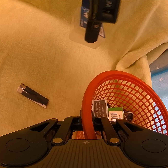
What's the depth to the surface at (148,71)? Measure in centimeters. The estimated depth of the surface at (148,71) from the camera is 27 cm.
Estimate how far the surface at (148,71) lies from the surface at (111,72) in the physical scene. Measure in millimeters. The distance from the surface at (111,72) to the surface at (148,71) is 254 mm.
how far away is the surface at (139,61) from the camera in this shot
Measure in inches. The z-distance from the camera to the surface at (139,61) is 12 in.
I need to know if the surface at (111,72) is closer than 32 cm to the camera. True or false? True.
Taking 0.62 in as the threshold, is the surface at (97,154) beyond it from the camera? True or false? True.
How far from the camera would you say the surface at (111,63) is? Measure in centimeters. The distance from the camera to the surface at (111,63) is 36 cm.
